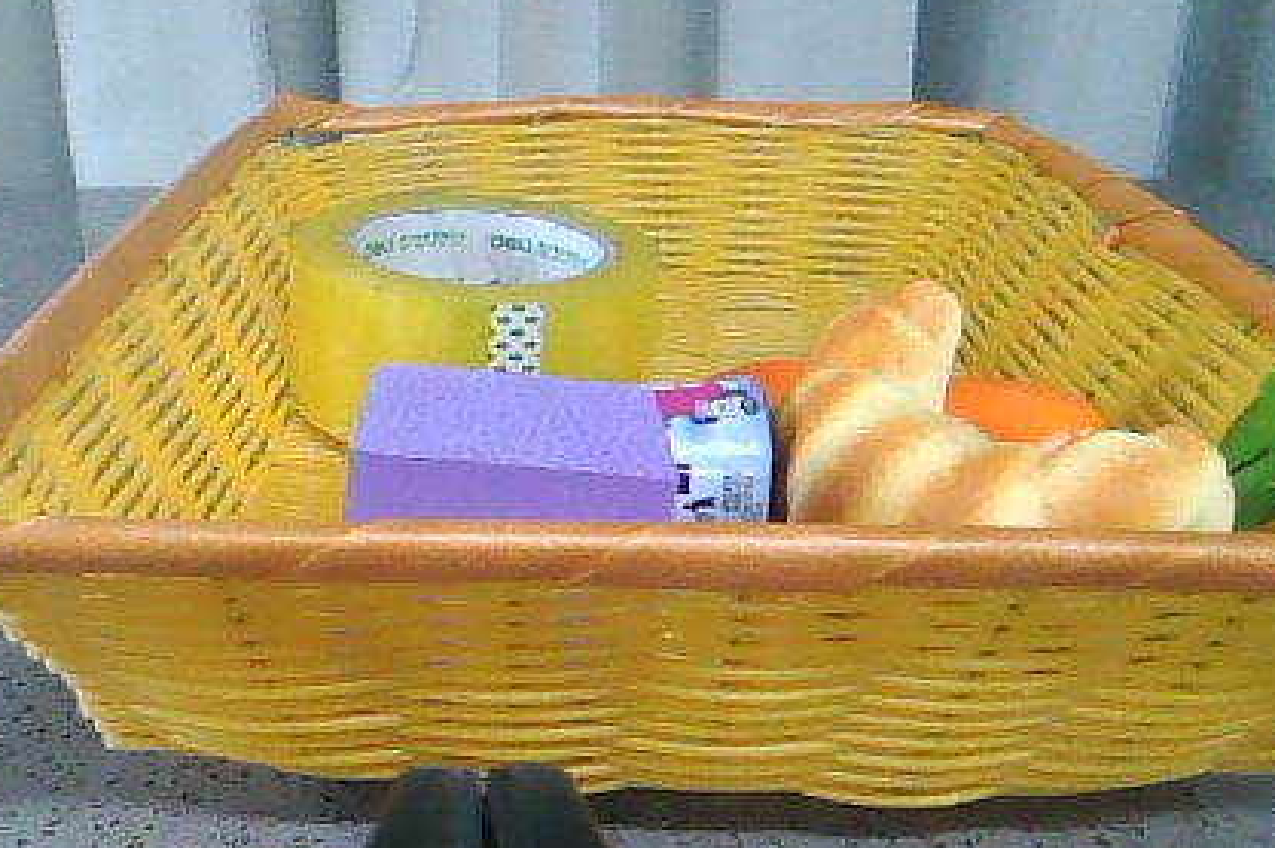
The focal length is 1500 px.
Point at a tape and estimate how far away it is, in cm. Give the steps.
Pixel: (407, 279)
Endpoints: (290, 332), (655, 260)
Apparent size = √((655 - 290)² + (332 - 260)²) = 372 px
Real size ≈ 10.8 cm
Depth = focal length × real size / apparent size = 1500 × 10.8 / 372 = 43.5 cm
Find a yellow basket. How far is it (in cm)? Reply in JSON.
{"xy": [120, 486], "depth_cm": 32.4}
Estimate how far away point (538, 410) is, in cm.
29.4
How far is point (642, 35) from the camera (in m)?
0.73
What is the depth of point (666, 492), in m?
0.26
